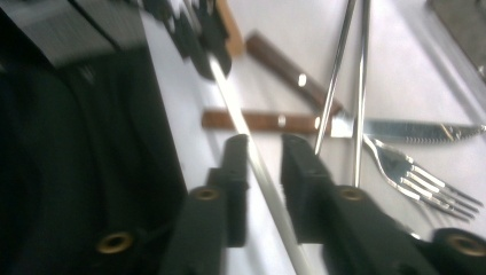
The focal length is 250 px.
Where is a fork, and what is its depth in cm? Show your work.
Pixel: (409, 178)
Edge pixels: (407, 195), (424, 169)
Size in pixels = sqrt((424 - 407)^2 + (195 - 169)^2) = 31 px
Physical size: about 2.3 cm
Depth = focal length * physical size / size in pixels = 250 * 2.3 / 31 = 18.5 cm
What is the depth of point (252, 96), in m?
0.20
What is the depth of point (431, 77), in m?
0.20
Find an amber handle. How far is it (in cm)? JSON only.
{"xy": [265, 53], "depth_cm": 20.4}
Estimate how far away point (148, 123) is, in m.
0.28
